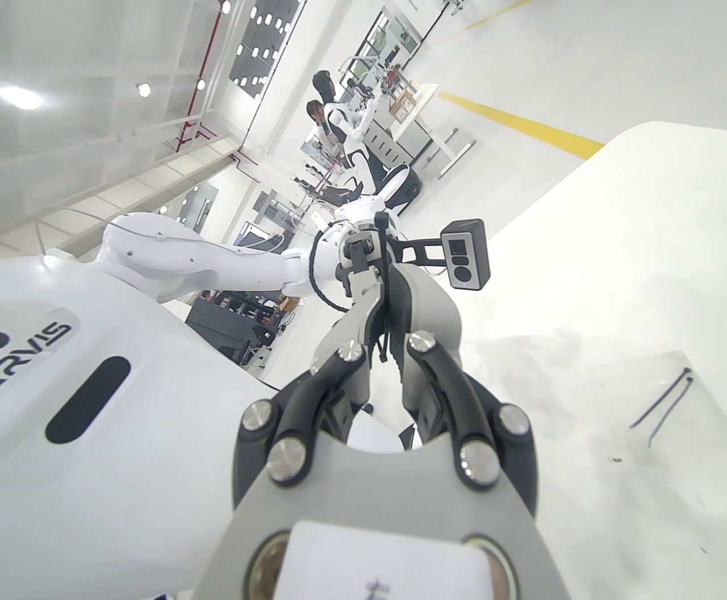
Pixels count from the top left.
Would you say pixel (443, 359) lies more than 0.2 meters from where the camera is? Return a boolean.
false

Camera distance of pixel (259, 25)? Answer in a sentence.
Its depth is about 5.06 meters.

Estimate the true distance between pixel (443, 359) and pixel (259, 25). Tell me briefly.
approx 7.57 meters

